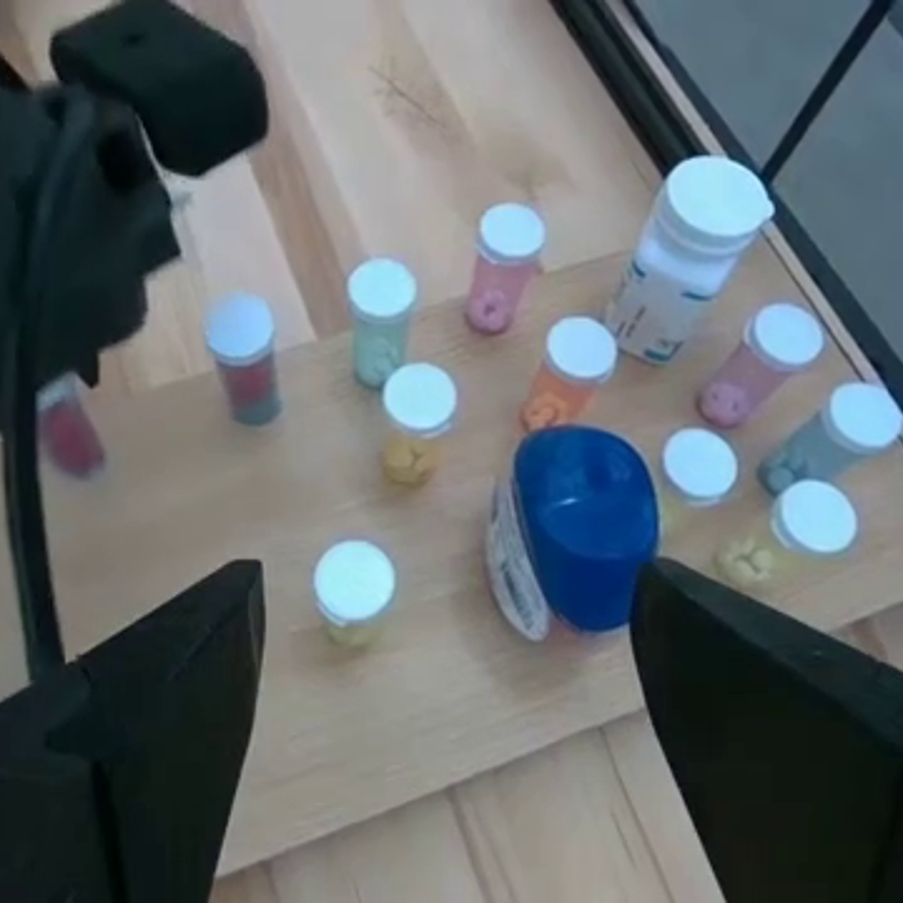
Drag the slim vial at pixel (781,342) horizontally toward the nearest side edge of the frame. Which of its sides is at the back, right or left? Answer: left
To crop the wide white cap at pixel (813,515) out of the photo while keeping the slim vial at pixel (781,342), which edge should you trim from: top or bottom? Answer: bottom
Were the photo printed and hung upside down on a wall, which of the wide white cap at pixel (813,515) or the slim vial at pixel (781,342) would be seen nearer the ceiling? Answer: the wide white cap
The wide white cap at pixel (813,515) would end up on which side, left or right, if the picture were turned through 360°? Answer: right
